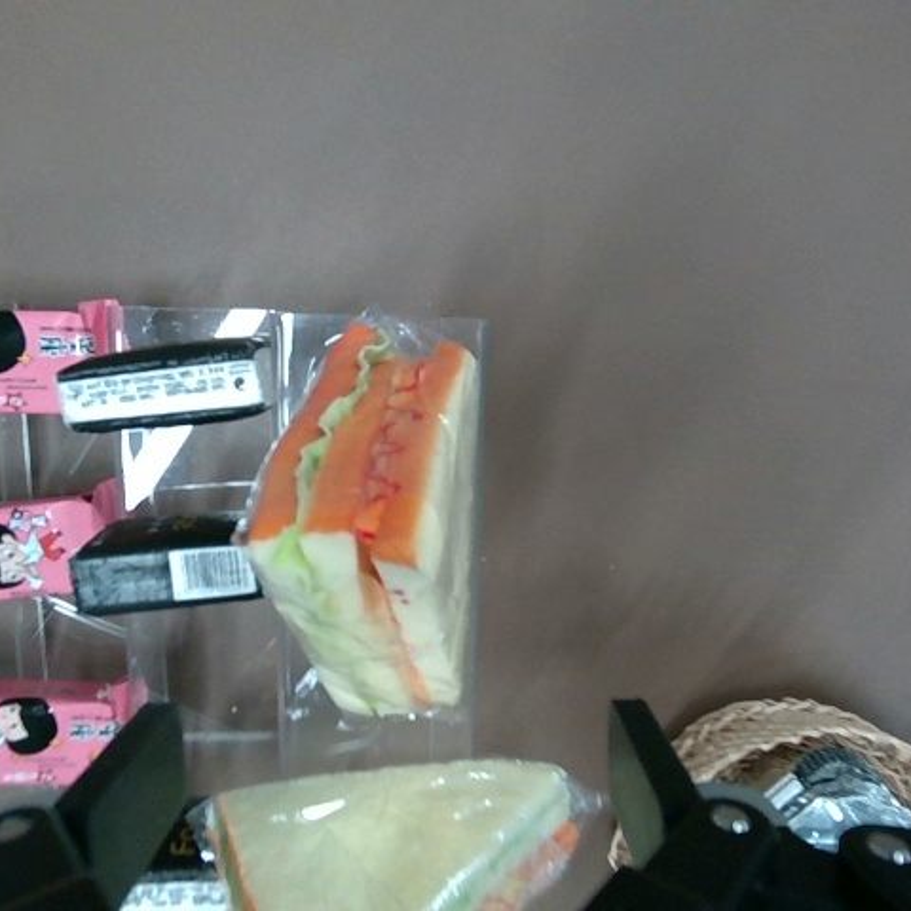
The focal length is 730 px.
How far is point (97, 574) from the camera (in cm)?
28.4
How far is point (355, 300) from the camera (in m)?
0.41
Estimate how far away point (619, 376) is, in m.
0.43
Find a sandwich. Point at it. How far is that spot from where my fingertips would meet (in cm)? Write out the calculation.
Where the fingertips would meet: pixel (402, 707), depth ≈ 15.5 cm
Sandwich: pixel (393, 836), depth ≈ 25.8 cm
Forward = object depth - fingertip depth = 25.8 - 15.5 = 10.3 cm
Right of the fingertips ≈ -1.0 cm
Down from the fingertips ≈ 8.1 cm
Total distance = sqrt(forward^2 + right^2 + down^2) = sqrt(10.3^2 + (-1.0)^2 + 8.1^2) = 13.1 cm
